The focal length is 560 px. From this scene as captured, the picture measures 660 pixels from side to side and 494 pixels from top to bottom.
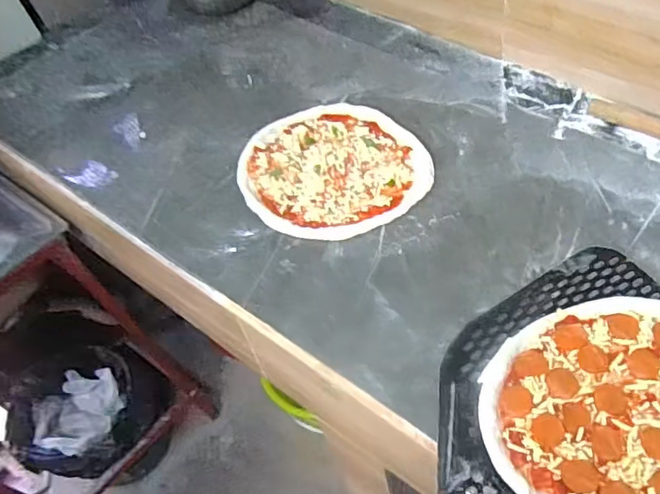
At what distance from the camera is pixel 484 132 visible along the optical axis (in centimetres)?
97.1

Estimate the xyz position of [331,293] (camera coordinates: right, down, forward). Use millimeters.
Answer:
(7, 68, 804)

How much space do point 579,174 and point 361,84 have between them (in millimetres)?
449

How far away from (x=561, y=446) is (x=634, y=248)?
337 millimetres

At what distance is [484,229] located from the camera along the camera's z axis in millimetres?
833

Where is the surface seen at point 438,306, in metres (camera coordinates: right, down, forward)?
(0.153, 0.082, 0.757)

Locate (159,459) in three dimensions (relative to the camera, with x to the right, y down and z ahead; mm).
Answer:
(-464, 598, 1616)

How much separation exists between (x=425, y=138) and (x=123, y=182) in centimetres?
51.6

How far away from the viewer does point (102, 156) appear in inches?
42.68

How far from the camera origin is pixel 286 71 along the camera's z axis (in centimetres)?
115.7

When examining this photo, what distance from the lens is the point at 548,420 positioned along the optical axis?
2.011ft

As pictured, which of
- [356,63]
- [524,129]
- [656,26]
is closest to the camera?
[656,26]

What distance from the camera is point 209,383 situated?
67.81 inches

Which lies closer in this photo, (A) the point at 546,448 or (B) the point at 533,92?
(A) the point at 546,448

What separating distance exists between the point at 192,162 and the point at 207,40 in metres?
0.373

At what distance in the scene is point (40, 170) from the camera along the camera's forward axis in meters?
1.098

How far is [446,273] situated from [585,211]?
248mm

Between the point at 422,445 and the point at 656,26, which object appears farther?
the point at 656,26

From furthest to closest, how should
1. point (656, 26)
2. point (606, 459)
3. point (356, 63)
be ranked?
point (356, 63) > point (656, 26) > point (606, 459)

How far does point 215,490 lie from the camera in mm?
1629

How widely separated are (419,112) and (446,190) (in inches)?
8.06

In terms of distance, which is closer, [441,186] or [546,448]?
[546,448]

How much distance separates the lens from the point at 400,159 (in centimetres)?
94.5
